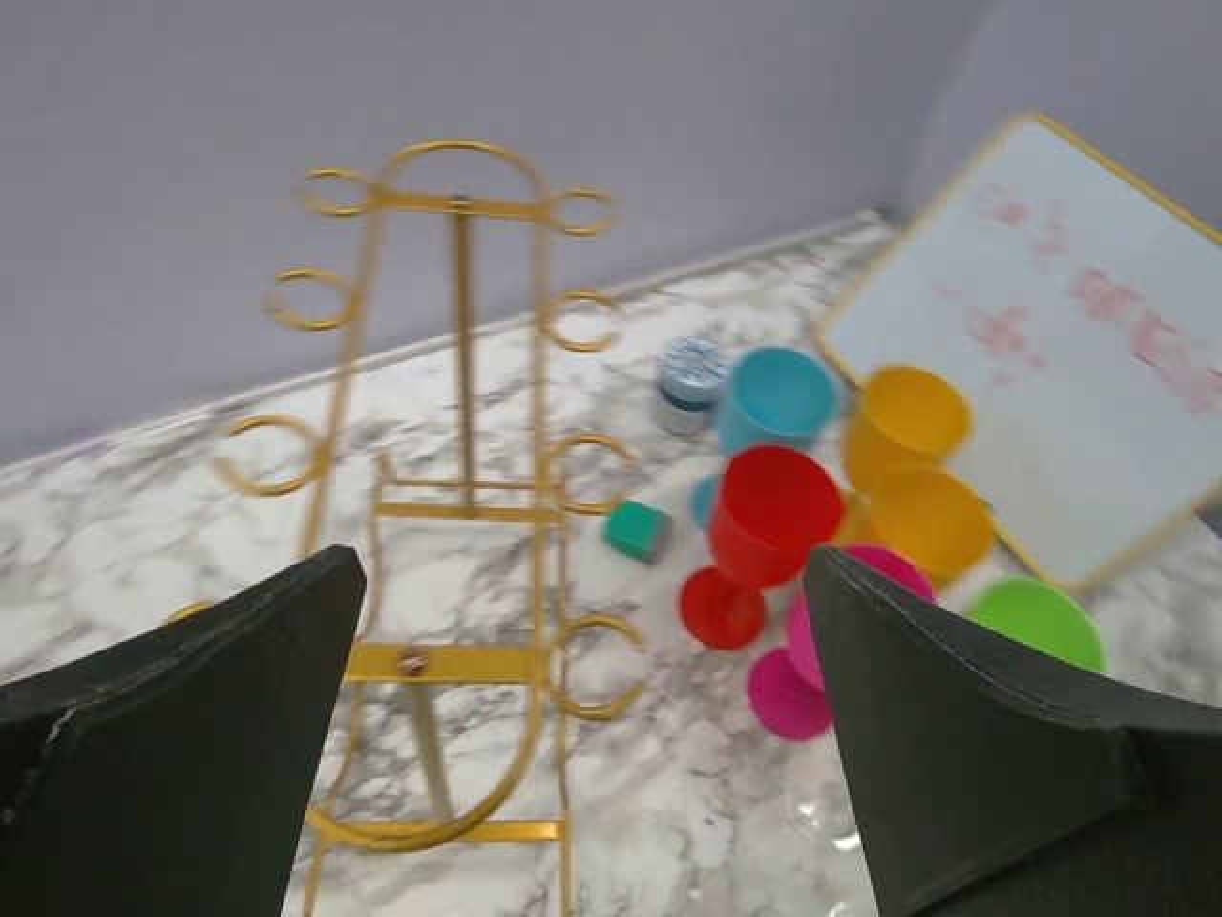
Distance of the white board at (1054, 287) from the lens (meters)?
0.651 m
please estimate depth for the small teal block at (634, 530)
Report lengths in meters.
0.632 m
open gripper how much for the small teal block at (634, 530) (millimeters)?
52 mm
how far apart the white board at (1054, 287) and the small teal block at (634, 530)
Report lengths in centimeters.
42.6 cm
